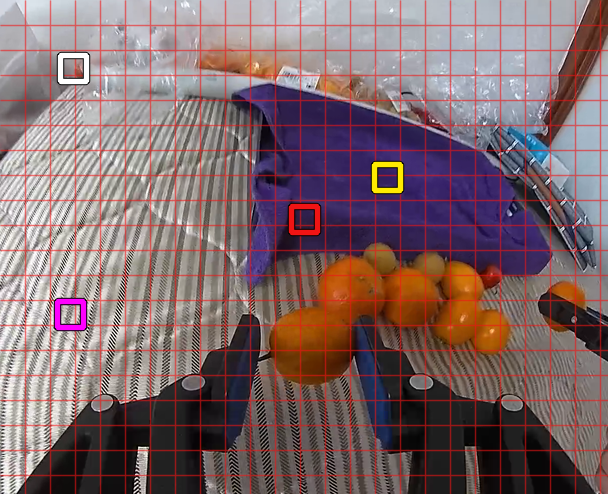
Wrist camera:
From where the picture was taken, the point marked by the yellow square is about 31 cm away.
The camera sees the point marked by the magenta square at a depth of 14 cm.
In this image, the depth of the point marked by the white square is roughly 36 cm.
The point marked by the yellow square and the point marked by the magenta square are 30 cm apart.
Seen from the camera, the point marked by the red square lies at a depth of 20 cm.
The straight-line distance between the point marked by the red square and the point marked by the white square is 53 cm.
